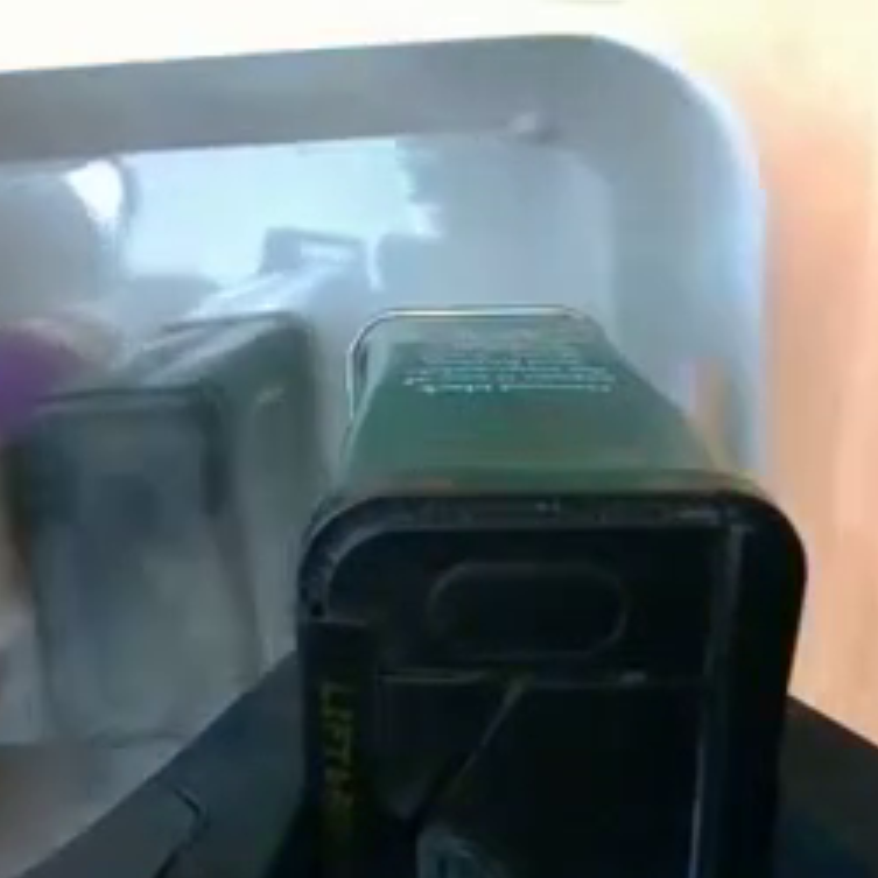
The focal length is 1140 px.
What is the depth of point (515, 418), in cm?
8.9
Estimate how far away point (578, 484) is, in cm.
7.2
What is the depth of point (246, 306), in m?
0.221
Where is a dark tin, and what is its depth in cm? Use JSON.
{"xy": [550, 575], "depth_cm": 7.1}
